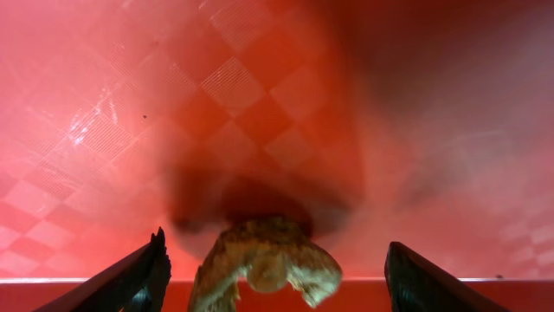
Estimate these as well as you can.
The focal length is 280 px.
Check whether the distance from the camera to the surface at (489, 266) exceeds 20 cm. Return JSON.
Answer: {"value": false}
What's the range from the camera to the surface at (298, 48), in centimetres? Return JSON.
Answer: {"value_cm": 7.0}
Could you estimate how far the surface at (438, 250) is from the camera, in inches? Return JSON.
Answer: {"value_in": 5.1}
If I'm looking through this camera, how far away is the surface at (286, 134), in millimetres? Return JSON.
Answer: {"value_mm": 85}
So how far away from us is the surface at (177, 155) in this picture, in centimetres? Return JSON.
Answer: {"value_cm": 8.6}
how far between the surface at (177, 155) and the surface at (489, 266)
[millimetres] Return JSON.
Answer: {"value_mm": 162}
